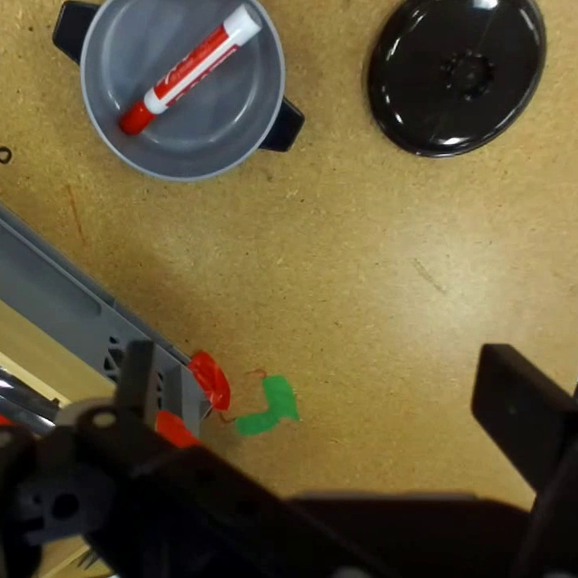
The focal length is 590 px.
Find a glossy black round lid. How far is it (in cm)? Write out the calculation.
Pixel: (457, 59)
Endpoints: (368, 78), (539, 78)
Span in pixels = 539 - 368 = 171 px
Physical span: about 11.6 cm
Depth = focal length * physical span / span in pixels = 590 * 11.6 / 171 = 40.0 cm
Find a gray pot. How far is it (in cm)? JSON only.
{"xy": [125, 37], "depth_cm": 39.9}
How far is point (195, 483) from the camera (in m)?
0.09
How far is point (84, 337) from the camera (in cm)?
46.2
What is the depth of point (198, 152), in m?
0.43
